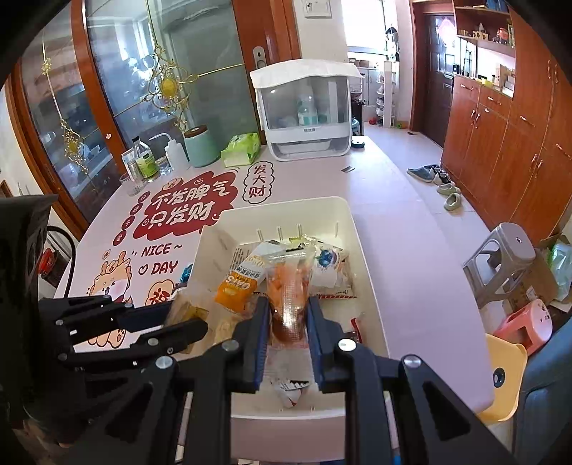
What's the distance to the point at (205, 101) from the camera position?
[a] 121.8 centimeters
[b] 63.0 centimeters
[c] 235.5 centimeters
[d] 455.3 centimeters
[b] 63.0 centimeters
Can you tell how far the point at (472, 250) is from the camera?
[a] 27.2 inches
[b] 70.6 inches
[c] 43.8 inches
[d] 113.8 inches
[c] 43.8 inches
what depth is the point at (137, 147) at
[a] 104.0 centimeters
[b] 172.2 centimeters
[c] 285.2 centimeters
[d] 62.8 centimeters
[d] 62.8 centimeters
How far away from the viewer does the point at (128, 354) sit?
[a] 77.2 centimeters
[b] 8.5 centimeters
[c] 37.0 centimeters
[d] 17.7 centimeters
[b] 8.5 centimeters
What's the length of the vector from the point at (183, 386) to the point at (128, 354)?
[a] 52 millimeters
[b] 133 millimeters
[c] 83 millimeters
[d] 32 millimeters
[a] 52 millimeters
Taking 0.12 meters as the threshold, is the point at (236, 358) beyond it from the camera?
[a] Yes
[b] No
[b] No
